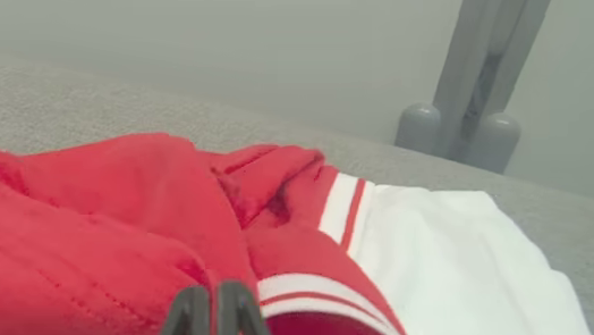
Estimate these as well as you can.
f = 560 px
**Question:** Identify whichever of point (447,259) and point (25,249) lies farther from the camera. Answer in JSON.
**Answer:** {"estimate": "point (447,259)"}

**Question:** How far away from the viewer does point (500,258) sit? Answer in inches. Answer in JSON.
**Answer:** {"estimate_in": 8.9}

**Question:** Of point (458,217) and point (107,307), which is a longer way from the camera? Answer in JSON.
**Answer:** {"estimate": "point (458,217)"}

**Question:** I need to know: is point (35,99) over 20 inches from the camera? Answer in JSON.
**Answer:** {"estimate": false}

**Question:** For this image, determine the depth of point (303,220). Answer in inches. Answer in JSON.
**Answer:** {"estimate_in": 8.7}

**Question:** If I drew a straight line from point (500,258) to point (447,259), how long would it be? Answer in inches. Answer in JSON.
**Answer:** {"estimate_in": 0.8}

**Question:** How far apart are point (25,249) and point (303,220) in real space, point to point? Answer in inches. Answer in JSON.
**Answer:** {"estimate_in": 4.5}

